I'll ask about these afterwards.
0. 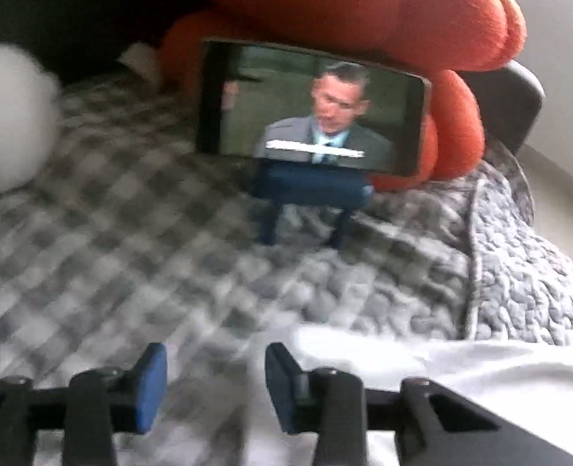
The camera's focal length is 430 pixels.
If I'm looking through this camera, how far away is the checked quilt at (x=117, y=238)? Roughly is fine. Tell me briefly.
Depth: 266 millimetres.
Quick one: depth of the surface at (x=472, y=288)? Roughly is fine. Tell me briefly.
It's about 301 millimetres away.
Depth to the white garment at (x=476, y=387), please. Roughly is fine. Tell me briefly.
Somewhere near 233 millimetres.
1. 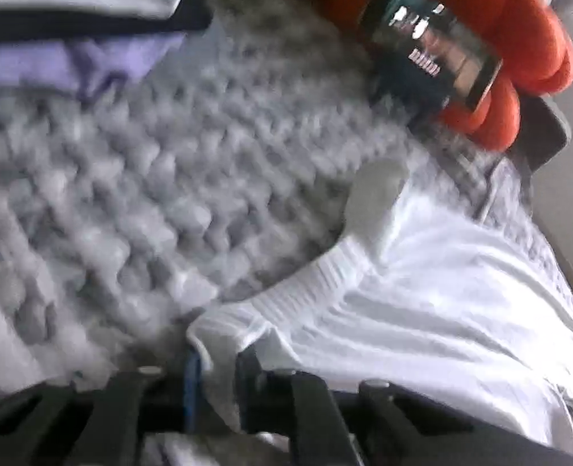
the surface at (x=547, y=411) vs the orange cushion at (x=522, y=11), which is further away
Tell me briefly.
The orange cushion at (x=522, y=11) is the farther one.
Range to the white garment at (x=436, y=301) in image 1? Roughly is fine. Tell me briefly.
About 244 millimetres from the camera.
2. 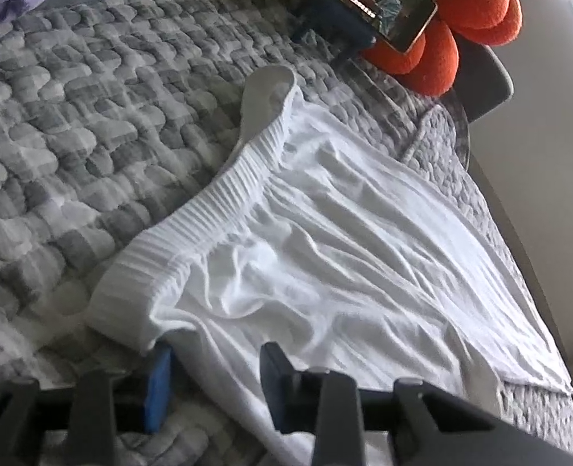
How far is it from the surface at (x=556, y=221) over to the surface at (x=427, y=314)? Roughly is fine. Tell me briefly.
My estimate is 2229 millimetres.
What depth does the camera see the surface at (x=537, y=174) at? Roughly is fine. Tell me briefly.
Roughly 1974 millimetres.
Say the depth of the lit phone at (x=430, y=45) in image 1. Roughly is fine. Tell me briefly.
It's roughly 391 millimetres from the lens.
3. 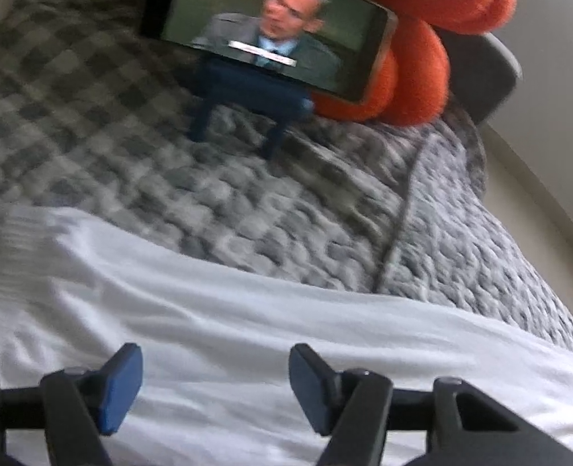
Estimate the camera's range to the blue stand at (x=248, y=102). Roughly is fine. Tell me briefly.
Approximately 263 millimetres.
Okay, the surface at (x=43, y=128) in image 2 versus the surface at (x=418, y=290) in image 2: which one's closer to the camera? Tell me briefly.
The surface at (x=43, y=128) in image 2 is nearer.
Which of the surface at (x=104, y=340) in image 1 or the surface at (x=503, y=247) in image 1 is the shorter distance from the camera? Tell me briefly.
The surface at (x=104, y=340) in image 1.
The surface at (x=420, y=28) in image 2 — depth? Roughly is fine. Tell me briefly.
408 millimetres or so.
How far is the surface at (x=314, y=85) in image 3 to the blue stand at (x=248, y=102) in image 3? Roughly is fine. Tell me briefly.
It's about 50 millimetres.
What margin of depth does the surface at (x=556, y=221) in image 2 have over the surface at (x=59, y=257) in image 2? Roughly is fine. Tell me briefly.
1851 millimetres farther.
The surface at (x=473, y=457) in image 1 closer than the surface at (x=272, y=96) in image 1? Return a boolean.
True
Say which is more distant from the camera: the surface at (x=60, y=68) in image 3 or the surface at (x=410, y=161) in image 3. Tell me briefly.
The surface at (x=410, y=161) in image 3, it's more distant.
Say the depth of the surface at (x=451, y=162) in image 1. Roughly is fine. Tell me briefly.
Maybe 437 millimetres.
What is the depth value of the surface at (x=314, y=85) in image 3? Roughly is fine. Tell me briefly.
280 millimetres.
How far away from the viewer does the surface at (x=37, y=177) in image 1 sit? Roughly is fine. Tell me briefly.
Somewhere near 164 millimetres.
